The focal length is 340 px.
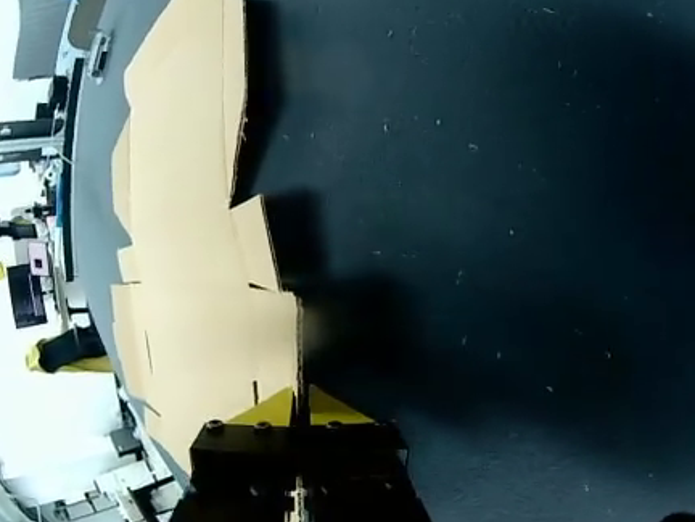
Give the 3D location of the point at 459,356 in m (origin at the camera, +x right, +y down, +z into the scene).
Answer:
(0.035, 0.029, 0.099)

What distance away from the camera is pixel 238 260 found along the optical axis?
0.151 meters

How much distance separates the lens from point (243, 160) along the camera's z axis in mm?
154

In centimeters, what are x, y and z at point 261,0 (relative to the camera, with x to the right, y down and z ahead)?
(-3.9, -13.6, 13.4)

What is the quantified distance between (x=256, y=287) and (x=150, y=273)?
5.36 inches

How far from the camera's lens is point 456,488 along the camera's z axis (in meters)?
0.101

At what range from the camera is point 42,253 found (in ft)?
7.100

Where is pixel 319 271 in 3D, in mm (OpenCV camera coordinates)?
(-11, 4, 131)

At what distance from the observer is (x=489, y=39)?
0.079 meters

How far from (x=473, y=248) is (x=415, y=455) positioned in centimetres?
7.8

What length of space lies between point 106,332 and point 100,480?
5343 millimetres

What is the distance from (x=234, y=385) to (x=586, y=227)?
0.555 ft

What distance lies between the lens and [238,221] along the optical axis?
149 mm

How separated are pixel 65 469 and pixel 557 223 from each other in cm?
583.1

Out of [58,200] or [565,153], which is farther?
[58,200]

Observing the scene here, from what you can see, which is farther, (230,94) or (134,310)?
(134,310)

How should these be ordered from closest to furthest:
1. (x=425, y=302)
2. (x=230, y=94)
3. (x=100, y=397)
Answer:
(x=425, y=302), (x=230, y=94), (x=100, y=397)

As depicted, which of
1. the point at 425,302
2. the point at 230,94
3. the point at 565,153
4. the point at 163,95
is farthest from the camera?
the point at 163,95

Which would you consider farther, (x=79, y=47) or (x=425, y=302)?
(x=79, y=47)

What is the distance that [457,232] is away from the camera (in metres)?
0.096

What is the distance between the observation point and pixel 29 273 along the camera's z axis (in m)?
2.131

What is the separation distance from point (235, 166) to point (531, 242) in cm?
12.9

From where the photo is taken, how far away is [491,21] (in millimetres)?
77
